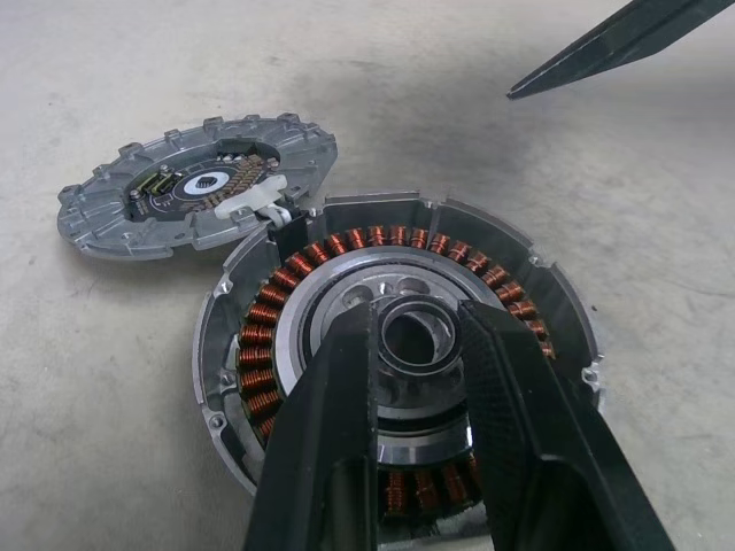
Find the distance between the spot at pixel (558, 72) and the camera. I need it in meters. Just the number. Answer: 0.128
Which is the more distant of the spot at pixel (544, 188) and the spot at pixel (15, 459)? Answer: spot at pixel (544, 188)
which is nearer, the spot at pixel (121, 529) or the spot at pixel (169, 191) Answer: spot at pixel (121, 529)
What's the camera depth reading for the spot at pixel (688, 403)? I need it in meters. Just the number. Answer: 0.124
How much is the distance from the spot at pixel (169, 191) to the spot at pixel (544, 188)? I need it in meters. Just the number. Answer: 0.137
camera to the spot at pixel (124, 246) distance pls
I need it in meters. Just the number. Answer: 0.117
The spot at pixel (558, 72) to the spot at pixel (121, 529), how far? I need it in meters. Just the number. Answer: 0.160
